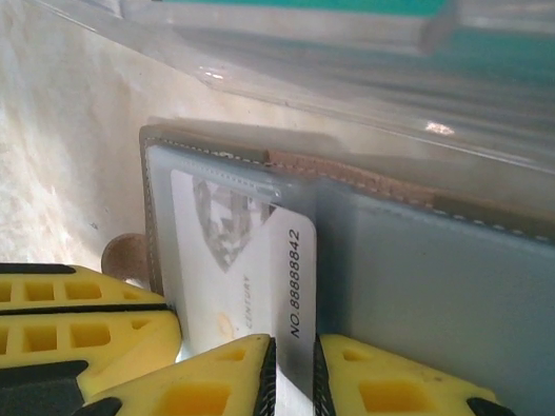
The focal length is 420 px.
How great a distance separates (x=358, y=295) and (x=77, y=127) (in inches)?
5.77

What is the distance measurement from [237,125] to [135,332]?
0.067 meters

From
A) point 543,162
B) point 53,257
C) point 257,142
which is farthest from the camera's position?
point 53,257

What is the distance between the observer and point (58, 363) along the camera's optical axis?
10.3 cm

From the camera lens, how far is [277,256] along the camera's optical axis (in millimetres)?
91

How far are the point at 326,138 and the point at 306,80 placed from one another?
0.042 ft

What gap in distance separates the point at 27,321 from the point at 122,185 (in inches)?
2.44

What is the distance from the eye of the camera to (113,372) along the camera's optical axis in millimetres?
109

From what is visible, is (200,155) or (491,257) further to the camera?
(200,155)

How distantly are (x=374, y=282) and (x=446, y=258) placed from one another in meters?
0.015

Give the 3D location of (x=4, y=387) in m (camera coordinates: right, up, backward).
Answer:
(-0.060, -0.039, -0.093)

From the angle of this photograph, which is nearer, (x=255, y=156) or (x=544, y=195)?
(x=544, y=195)

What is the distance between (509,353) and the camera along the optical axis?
67mm

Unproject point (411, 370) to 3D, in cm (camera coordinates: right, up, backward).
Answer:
(2.3, -2.8, -7.2)

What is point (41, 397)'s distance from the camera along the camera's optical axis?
98mm

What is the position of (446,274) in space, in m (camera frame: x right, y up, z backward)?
(0.029, -0.012, -0.071)

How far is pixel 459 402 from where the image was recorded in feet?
0.202

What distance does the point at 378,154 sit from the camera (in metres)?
0.081

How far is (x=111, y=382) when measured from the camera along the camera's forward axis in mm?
108

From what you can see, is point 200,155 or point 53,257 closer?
point 200,155

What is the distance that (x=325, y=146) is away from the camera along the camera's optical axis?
0.090m

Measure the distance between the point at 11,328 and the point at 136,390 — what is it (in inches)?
2.43

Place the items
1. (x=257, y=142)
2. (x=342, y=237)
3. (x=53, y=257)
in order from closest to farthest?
(x=342, y=237) < (x=257, y=142) < (x=53, y=257)
